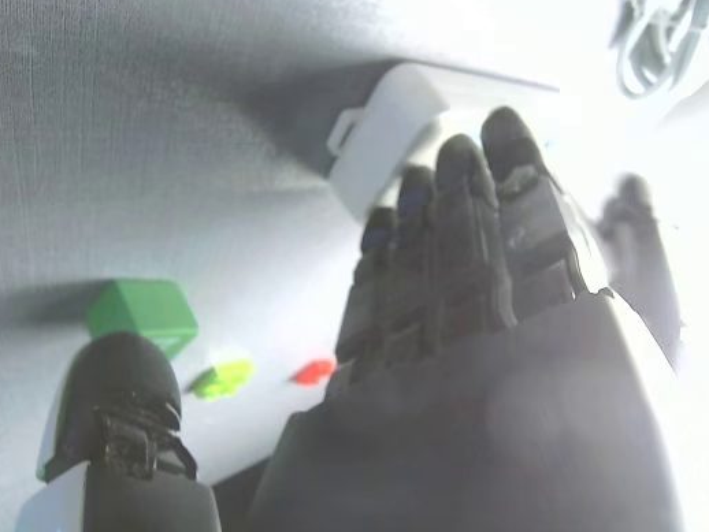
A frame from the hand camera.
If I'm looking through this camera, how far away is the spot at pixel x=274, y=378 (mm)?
401
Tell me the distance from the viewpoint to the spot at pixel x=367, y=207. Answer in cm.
18.5
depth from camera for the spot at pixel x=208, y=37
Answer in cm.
12.6
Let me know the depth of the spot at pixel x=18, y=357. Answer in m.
0.193
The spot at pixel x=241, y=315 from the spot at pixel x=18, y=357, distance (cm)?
10.5
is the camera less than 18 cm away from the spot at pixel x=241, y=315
no
